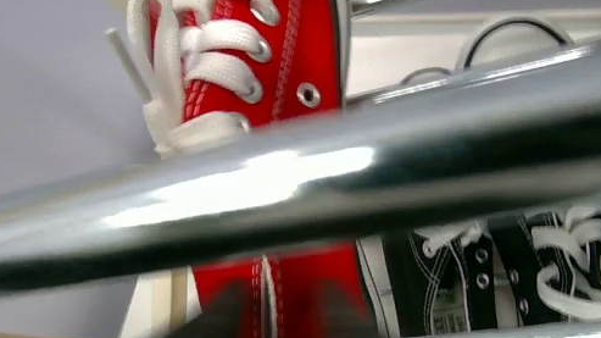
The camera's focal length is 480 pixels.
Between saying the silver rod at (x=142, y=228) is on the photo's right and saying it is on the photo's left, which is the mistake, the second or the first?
the first
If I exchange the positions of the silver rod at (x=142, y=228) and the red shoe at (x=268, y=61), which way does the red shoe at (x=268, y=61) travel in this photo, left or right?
left
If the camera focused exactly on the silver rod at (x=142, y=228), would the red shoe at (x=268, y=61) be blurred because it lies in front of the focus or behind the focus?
behind the focus
